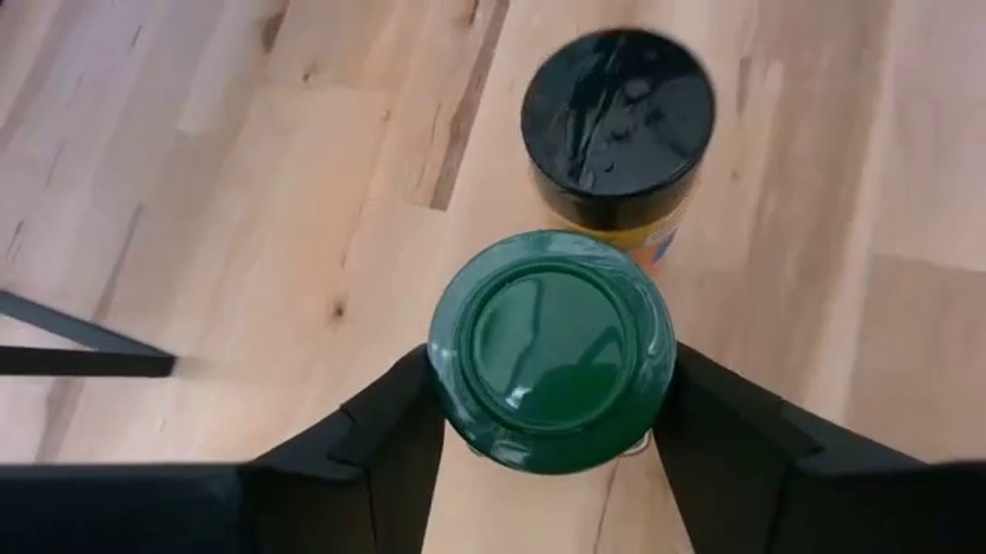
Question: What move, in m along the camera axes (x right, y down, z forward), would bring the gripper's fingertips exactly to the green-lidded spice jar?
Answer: (-0.001, -0.008, -0.021)

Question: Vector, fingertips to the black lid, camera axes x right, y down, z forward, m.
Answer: (0.018, -0.057, 0.004)

